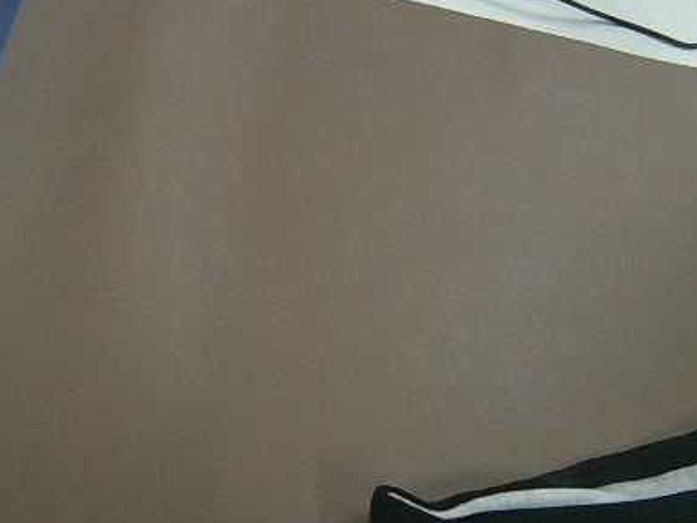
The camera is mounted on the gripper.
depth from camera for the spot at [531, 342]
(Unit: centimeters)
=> about 29 cm
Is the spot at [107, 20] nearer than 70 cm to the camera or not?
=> yep
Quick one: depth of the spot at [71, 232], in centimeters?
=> about 27 cm
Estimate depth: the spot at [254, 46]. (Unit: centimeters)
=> about 34 cm
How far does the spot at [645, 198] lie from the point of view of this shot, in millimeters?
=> about 345 mm
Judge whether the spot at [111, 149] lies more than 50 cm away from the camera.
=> nope
